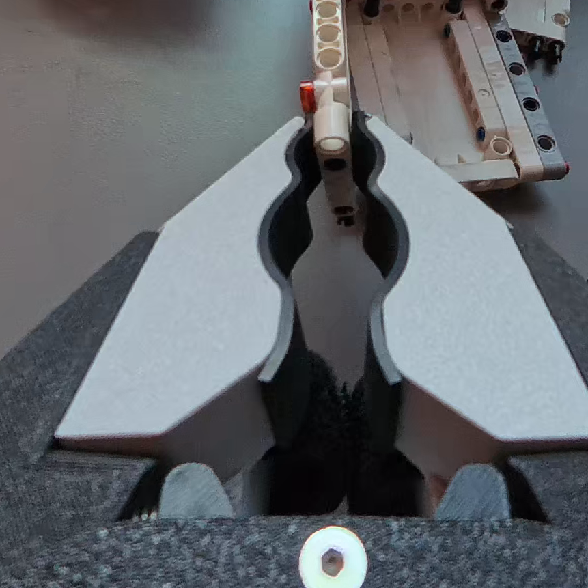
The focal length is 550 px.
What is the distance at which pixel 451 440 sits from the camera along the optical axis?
2.79 inches

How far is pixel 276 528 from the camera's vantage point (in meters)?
0.058

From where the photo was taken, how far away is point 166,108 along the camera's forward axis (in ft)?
0.625

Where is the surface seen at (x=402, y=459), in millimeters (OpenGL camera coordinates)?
(29, -41, -153)

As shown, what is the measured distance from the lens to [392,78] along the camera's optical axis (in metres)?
0.183

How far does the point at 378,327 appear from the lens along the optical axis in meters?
0.082

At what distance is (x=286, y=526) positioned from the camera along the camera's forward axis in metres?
0.058

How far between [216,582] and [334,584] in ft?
0.038

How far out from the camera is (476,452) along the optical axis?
0.225 ft

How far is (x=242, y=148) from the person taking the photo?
186 mm

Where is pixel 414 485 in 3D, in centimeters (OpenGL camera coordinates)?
(3.2, -4.7, -15.2)

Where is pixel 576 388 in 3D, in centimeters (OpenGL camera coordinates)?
(3.6, -1.1, -7.1)

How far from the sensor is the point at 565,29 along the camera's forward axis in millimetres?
198
